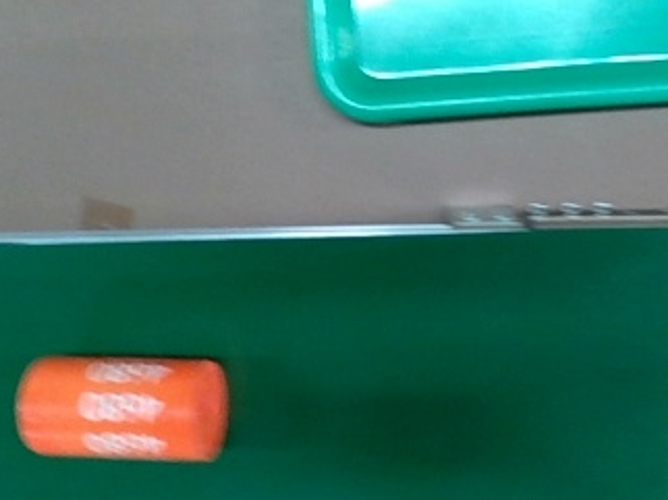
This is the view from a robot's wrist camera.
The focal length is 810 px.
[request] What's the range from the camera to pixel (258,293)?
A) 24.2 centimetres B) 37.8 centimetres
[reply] B
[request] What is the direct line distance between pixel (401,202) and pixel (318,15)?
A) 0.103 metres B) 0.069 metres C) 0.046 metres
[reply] A
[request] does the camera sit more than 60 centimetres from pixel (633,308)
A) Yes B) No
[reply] B
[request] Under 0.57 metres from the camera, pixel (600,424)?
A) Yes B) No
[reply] A
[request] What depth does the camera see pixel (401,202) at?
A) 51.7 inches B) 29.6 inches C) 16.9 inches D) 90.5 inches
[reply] C
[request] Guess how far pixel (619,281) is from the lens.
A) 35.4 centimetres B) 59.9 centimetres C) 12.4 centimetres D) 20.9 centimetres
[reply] A
